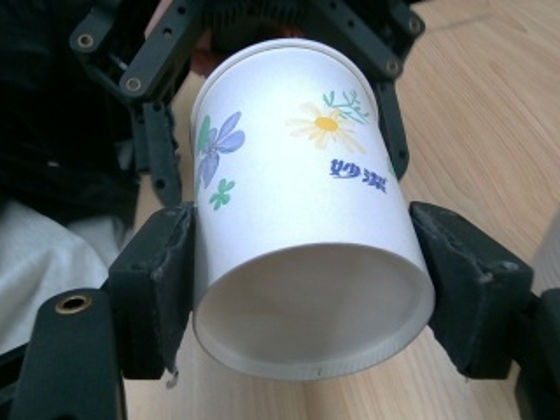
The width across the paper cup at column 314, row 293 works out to 45 millimeters.
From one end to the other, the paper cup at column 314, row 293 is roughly 85 millimeters.
